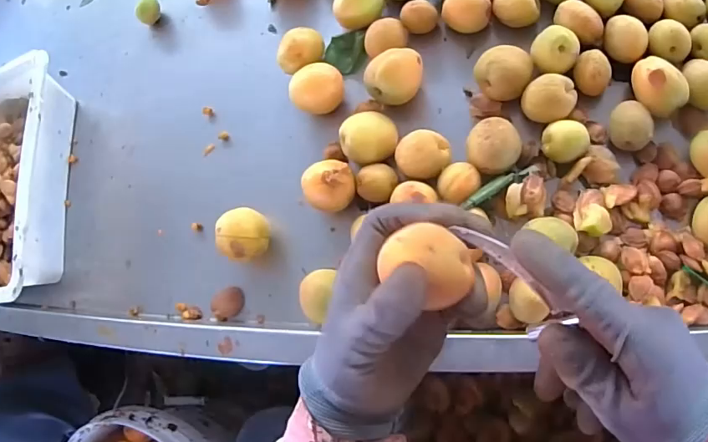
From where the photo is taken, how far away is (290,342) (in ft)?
1.256

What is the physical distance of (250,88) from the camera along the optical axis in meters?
0.503

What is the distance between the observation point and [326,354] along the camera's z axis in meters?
0.279

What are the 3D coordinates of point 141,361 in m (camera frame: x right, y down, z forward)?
(-0.430, 0.267, 0.935)

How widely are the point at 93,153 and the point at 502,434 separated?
597mm

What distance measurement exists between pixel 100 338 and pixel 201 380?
477 millimetres

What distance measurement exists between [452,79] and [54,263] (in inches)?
18.65

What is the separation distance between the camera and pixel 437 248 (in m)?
0.252

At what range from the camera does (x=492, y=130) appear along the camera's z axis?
0.380 metres

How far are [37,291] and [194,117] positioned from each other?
0.275 metres

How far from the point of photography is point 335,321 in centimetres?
27.8

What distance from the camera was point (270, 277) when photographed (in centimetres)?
45.5

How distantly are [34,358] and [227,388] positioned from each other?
43.7 centimetres

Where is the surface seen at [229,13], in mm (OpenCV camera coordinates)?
(-145, -230, 530)

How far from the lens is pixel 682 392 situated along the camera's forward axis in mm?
196

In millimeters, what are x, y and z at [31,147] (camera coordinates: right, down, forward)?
(-339, -81, 457)

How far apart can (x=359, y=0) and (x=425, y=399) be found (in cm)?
48.6

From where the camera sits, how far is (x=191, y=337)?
0.408 meters
